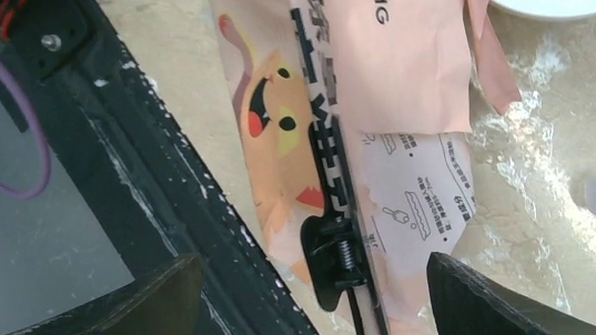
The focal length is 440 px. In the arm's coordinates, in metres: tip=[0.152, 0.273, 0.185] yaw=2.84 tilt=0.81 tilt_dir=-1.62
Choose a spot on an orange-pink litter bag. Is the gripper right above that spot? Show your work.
Orange-pink litter bag: at (344, 30)
Going straight down, the gripper lands at: (323, 254)
Gap right in the image: about 0.004 m
Gap up in the image: about 0.086 m
Image right, in the arm's axes = (cos(yaw), sin(yaw)) = (cos(2.84), sin(2.84)) = (-0.955, 0.297)
Image up, in the arm's axes = (-sin(yaw), cos(yaw)) = (-0.297, -0.955)
Move = gap right * image right + gap up * image up = 0.004 * (-0.955, 0.297) + 0.086 * (-0.297, -0.955) = (-0.029, -0.081) m
Target = tip + move = (0.152, 0.273) + (-0.029, -0.081) = (0.123, 0.192) m
Length of the move = sqrt((-0.029)^2 + (-0.081)^2) = 0.086 m
Lined up (within 0.02 m)? 0.086 >= 0.02, so no
